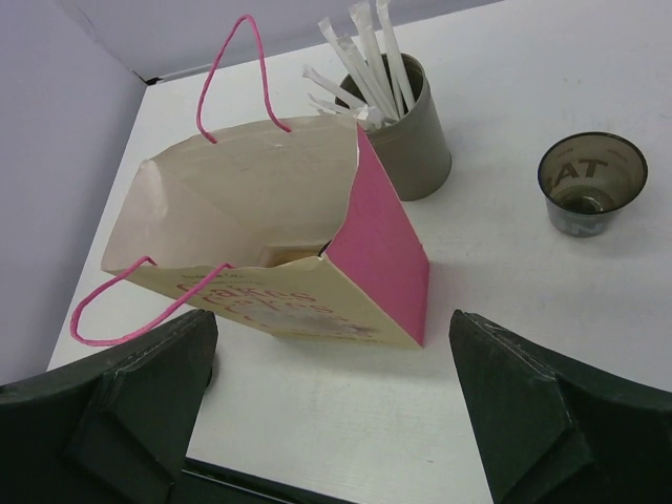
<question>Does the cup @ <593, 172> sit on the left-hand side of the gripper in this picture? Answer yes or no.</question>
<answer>No.</answer>
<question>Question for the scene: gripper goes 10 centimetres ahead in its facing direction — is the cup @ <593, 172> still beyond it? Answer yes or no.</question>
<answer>Yes.</answer>
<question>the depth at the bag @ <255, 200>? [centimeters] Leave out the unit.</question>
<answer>44.2</answer>
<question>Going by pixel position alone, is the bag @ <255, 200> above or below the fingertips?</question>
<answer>Above.</answer>
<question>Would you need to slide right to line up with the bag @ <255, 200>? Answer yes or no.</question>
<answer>No.</answer>
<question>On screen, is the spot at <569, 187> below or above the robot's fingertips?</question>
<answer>Above.</answer>
